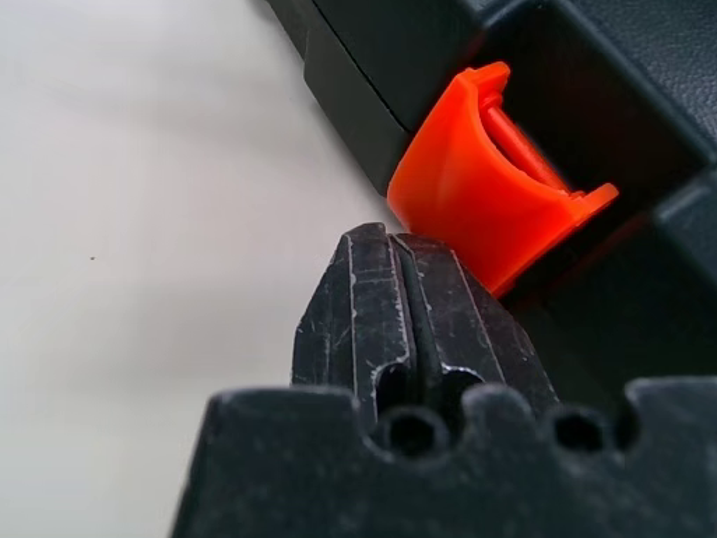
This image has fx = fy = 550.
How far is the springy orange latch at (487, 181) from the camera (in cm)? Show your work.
Actual size ~ 2.7 cm
Endpoints: (429, 116), (548, 249)
Apparent size = sqrt((548 - 429)**2 + (249 - 116)**2) = 178 px
Depth = focal length * actual size / apparent size = 550 * 2.7 / 178 = 8.3 cm
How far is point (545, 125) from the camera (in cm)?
8.5
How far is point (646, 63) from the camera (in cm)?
7.8
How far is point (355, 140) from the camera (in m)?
0.118
